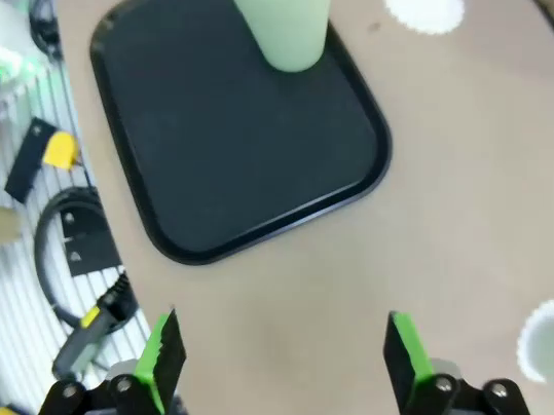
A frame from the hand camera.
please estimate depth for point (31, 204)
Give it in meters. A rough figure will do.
Estimated at 0.56 meters.
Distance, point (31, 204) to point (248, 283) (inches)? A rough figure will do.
Around 18 inches, point to point.
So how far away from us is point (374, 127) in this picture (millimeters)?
Its depth is about 351 millimeters.
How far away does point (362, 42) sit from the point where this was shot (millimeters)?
The camera is 366 millimeters from point (362, 42).
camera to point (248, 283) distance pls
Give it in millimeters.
It's 361 millimeters away.
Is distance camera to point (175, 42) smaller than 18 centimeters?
No
